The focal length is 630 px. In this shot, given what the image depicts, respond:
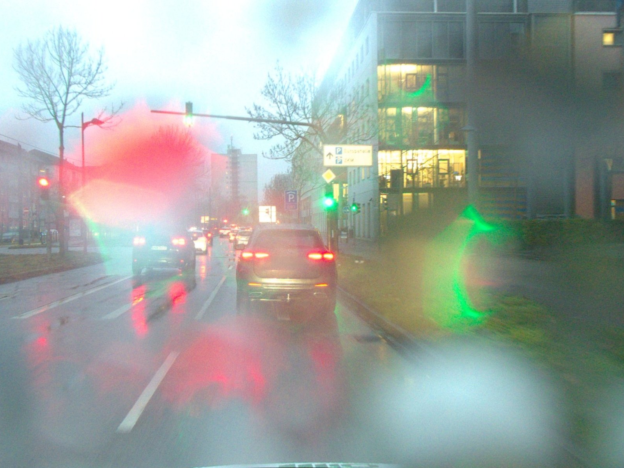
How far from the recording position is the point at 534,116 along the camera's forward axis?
54.5 m

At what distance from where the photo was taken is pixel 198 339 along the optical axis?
28.7ft

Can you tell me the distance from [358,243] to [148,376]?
16.9ft

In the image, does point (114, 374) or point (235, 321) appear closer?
point (114, 374)

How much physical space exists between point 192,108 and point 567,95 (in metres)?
41.2

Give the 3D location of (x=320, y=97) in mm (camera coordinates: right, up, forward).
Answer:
(332, 5105, 24746)

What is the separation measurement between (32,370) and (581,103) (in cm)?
5604

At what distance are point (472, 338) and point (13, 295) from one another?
10818 mm

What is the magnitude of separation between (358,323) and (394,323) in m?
1.13

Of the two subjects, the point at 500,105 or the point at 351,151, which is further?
the point at 500,105

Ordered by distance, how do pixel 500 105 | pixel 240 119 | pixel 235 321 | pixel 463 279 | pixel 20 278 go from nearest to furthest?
pixel 235 321 < pixel 463 279 < pixel 20 278 < pixel 240 119 < pixel 500 105

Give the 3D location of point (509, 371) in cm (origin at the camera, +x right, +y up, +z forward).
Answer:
(185, -123, 597)

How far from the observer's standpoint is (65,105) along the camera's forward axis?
2718 cm

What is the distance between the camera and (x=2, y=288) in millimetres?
15419

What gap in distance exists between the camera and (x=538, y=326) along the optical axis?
8.21 meters

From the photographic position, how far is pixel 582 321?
8716 mm

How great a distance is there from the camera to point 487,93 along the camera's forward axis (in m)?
54.1

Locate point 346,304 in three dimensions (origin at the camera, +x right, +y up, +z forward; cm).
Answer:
(59, -114, 1073)

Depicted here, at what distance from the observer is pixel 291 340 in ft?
34.6

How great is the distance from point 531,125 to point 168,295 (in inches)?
1492

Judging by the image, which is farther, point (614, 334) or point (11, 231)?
point (11, 231)

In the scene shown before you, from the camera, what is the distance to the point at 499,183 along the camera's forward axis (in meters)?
54.2

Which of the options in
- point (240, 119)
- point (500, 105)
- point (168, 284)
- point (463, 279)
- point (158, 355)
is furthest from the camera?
point (500, 105)
